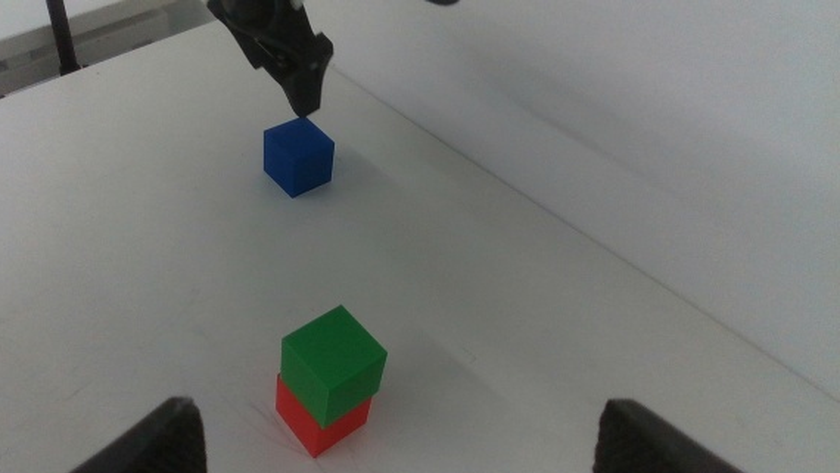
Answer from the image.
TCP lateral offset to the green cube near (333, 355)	3 centimeters to the left.
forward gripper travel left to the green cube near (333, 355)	28 centimeters.
